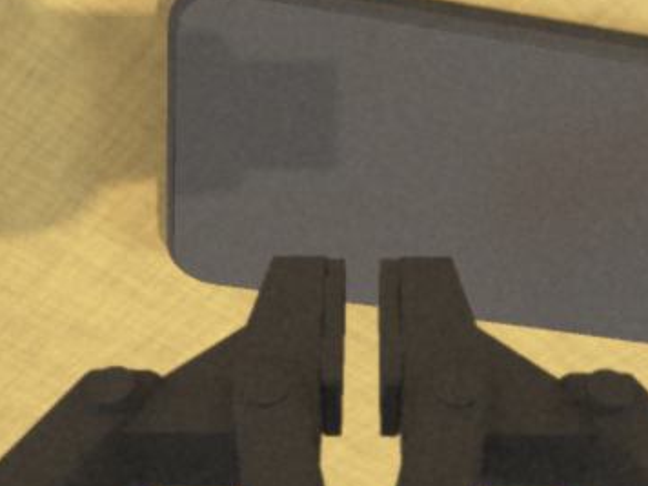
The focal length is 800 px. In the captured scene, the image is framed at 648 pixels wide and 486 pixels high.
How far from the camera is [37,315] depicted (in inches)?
8.15

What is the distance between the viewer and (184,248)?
0.174 m

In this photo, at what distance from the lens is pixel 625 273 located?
0.170 metres

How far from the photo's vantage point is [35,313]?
20.7 cm

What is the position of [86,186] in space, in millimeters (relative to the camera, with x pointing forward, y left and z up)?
(175, 51, 12)

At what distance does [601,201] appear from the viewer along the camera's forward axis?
15.6 cm

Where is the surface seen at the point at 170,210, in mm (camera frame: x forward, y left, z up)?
(168, 32, 7)

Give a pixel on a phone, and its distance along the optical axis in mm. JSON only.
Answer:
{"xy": [545, 164], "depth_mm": 151}

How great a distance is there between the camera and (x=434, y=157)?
0.152 meters

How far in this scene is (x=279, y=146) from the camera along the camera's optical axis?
15.3cm

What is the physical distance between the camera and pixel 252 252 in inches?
6.83

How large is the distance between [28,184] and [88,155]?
0.017 metres
